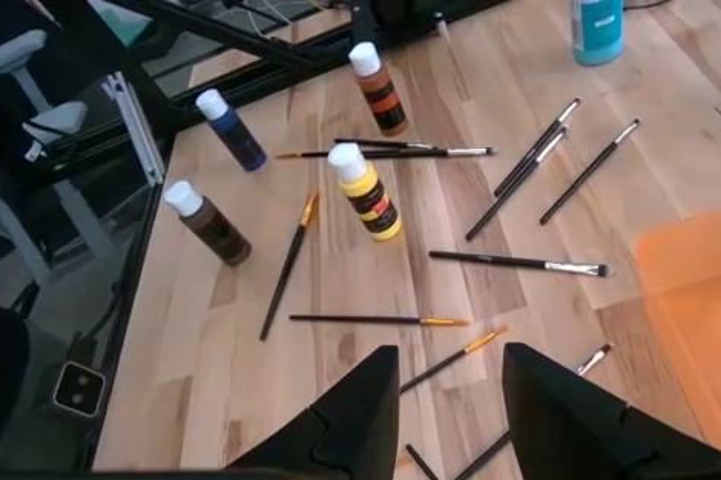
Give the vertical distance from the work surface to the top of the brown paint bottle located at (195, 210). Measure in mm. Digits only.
101
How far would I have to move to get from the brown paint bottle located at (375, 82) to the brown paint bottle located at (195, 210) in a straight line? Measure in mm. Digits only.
217
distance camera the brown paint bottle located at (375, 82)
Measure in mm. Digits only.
507
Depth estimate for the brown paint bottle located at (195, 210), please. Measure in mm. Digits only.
458
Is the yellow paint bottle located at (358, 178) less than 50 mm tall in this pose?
no
